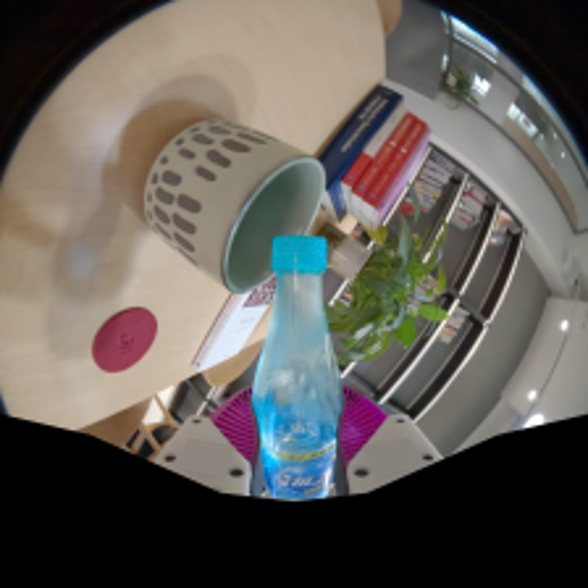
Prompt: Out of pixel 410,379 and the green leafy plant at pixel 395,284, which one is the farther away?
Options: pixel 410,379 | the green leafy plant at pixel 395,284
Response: pixel 410,379

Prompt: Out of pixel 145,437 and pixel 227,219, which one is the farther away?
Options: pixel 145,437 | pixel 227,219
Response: pixel 145,437

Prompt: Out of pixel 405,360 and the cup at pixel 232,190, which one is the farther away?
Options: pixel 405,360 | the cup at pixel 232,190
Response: pixel 405,360

